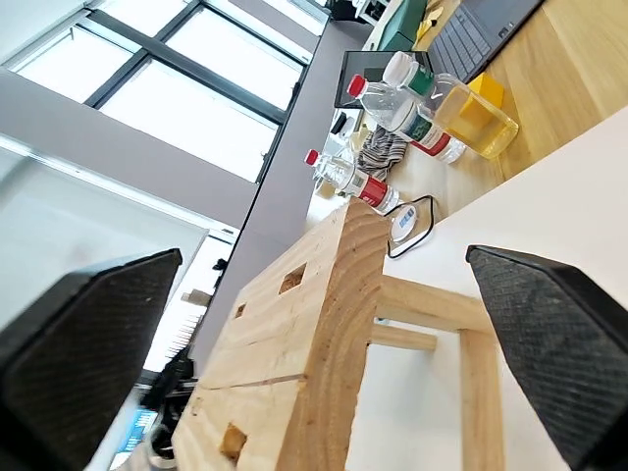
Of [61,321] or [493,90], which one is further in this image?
[493,90]

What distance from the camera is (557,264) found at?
0.220ft

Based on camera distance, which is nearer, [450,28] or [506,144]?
[506,144]

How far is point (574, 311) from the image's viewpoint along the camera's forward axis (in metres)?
0.06

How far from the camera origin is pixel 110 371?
0.07m

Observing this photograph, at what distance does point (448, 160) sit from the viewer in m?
0.53

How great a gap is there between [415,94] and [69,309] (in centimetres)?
46.4

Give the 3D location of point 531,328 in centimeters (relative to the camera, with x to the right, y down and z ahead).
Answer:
(4.9, 2.0, 7.0)

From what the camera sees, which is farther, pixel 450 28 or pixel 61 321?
pixel 450 28

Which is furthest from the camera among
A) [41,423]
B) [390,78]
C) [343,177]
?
[343,177]

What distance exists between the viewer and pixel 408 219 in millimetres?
562

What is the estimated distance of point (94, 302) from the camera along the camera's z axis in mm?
60

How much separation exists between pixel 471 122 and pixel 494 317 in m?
0.42

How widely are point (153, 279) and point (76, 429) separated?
0.04 meters

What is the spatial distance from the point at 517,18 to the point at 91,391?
0.70 meters

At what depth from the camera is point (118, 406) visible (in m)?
0.07

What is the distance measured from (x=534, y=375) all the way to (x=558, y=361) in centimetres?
1.0

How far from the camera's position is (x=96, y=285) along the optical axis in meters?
0.06

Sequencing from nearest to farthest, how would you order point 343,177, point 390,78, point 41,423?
point 41,423, point 390,78, point 343,177

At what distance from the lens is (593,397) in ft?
0.17

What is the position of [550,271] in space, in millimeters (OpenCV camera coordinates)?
(50, 6, 64)

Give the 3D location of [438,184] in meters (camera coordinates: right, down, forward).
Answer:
(0.210, -0.106, 0.537)
